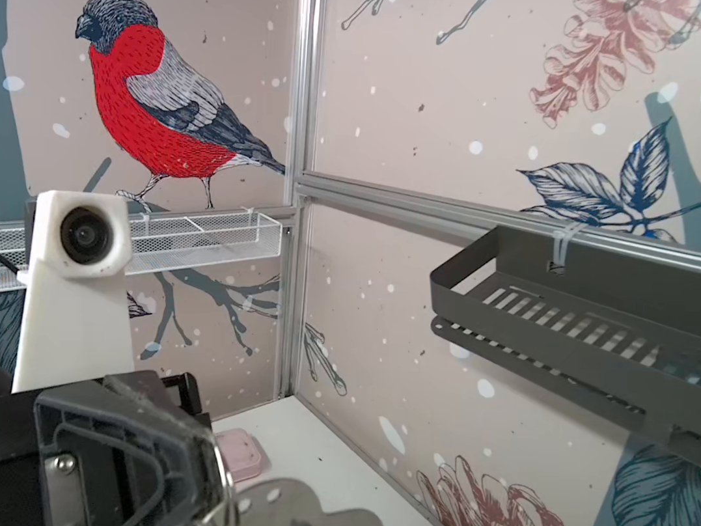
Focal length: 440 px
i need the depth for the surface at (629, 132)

The depth is 51.1 centimeters.

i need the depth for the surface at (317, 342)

The depth is 88.8 centimeters.

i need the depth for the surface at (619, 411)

The depth is 38.1 centimeters.

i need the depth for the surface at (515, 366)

The depth is 44.1 centimeters.

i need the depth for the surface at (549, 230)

The depth is 50.6 centimeters.

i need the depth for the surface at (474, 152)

The depth is 62.0 centimeters.

